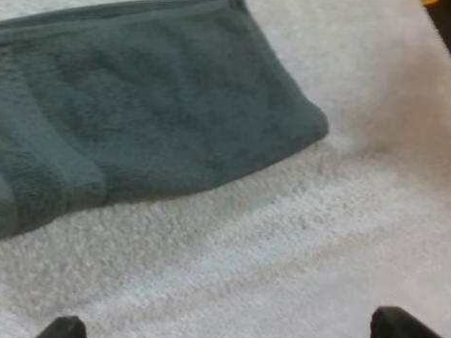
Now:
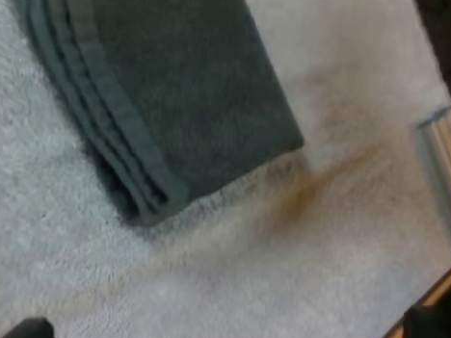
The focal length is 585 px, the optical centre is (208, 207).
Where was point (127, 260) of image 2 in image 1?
[233, 273]
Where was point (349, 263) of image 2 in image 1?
[424, 303]
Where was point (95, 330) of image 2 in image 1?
[210, 323]
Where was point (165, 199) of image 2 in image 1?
moved
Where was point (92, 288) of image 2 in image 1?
[206, 290]
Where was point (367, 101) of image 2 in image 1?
[432, 170]
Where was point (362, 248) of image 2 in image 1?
[436, 292]
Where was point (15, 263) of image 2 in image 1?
[152, 264]
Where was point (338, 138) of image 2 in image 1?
[407, 197]
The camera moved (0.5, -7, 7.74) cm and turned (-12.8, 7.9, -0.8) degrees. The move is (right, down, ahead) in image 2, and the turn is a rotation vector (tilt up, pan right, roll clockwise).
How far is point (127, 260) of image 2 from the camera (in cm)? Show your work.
Match in image 1: (233, 273)
Lens distortion: small
Without the rotation = (233, 273) rotated by (12.8, -7.9, 0.8) degrees = (152, 141)
Shift in y = 141 - 260 = -119 px
Pixels from centre = 141 - 207 = -66 px
Depth = (focal length * move down - pixels from centre * move ahead) / shift = (585 * (-7) - (-66) * 7.74) / (-119) = (-4095 - (-510.84)) / (-119) = -3584.16 / (-119) = 30.1 cm
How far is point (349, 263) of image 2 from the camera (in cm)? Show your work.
Match in image 1: (424, 303)
Lens distortion: small
Without the rotation = (424, 303) rotated by (12.8, -7.9, 0.8) degrees = (334, 172)
Shift in y = 172 - 263 = -91 px
Pixels from centre = 172 - 207 = -35 px
Depth = (focal length * move down - pixels from centre * move ahead) / shift = (585 * (-7) - (-35) * 7.74) / (-91) = (-4095 - (-270.9)) / (-91) = -3824.1 / (-91) = 42.0 cm
